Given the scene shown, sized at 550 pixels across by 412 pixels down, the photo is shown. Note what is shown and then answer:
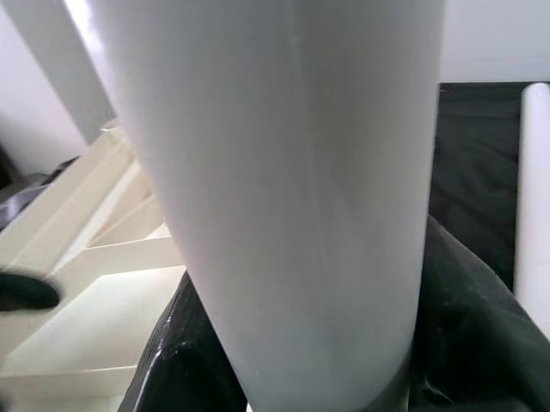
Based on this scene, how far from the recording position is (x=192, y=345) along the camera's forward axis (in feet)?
0.187

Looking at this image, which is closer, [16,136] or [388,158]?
[388,158]

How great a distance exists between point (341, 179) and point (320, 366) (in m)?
0.030

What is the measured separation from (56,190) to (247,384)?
1.290 feet

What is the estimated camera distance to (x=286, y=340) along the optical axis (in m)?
0.053

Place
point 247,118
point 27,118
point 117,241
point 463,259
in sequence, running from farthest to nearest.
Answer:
point 27,118 > point 117,241 > point 463,259 > point 247,118

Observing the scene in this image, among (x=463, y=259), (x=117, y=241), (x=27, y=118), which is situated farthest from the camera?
(x=27, y=118)

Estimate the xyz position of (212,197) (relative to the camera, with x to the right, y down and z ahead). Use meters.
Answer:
(-0.009, -0.001, 0.051)

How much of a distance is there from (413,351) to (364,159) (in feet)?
0.125

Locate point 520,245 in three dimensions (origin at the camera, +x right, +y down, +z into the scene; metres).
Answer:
(0.217, 0.039, 0.307)

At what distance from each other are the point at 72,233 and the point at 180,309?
0.307 m

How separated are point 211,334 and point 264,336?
0.011m

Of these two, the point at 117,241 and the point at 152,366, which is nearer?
the point at 152,366

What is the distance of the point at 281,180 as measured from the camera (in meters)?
0.048

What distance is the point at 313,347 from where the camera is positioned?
0.053 m

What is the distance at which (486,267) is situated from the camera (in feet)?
0.208

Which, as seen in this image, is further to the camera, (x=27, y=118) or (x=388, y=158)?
(x=27, y=118)

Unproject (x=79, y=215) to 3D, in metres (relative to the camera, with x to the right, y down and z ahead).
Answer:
(-0.194, 0.014, 0.341)

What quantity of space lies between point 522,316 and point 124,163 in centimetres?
45.1

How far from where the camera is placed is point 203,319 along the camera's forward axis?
0.197ft

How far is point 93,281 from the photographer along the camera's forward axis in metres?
0.282

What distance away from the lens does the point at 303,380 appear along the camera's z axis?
5.6 centimetres

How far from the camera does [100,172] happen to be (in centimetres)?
41.4
